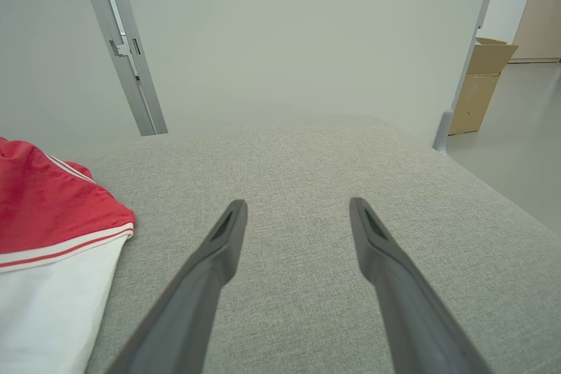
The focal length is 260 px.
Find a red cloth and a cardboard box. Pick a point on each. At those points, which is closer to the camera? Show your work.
Red cloth: at (38, 213), depth ≈ 22.4 cm
Cardboard box: at (493, 53), depth ≈ 122.6 cm
Comparison: 22.4 < 122.6
Closer to the camera: red cloth
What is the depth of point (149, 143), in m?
0.420
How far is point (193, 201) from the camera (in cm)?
28.4
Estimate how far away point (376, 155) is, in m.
0.378
